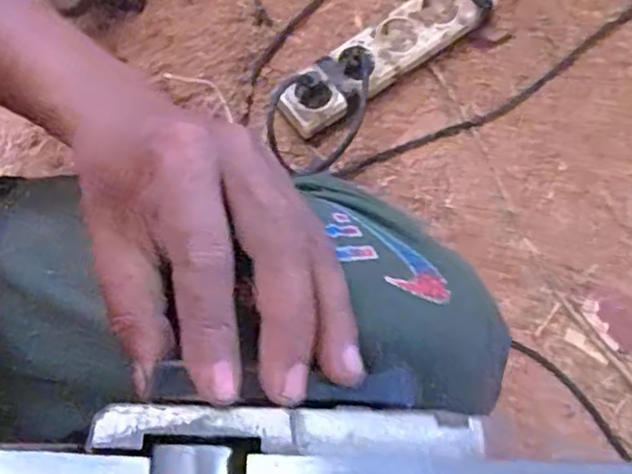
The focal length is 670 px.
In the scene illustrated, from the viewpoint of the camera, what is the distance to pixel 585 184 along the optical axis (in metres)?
0.70

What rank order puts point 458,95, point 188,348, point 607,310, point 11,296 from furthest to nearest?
point 458,95 → point 607,310 → point 11,296 → point 188,348

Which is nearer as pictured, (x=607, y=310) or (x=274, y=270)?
(x=274, y=270)

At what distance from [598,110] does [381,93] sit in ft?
0.77

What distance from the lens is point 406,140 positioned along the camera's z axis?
0.71m

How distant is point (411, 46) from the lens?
2.298ft

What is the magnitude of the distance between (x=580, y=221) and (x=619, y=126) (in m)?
0.13

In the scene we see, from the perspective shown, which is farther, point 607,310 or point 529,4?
point 529,4

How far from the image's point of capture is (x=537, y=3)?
0.79m

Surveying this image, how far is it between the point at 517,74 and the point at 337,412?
2.016 feet

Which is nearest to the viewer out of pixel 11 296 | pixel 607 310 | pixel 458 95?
pixel 11 296

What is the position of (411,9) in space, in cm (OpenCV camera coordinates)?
(10.0, -24.4, 72.0)

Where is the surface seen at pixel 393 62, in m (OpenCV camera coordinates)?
(0.077, -0.178, 0.684)

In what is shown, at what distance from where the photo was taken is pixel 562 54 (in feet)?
2.54

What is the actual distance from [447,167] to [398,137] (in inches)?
2.34

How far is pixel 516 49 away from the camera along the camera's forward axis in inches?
29.79

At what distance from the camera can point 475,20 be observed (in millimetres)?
712

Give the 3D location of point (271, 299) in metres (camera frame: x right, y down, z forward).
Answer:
(-0.015, 0.020, 0.212)

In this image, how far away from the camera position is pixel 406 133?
2.334ft

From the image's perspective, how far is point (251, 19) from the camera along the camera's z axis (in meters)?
0.75

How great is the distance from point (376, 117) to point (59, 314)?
0.48 m

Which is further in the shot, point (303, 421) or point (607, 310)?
point (607, 310)

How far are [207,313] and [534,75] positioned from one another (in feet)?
2.10
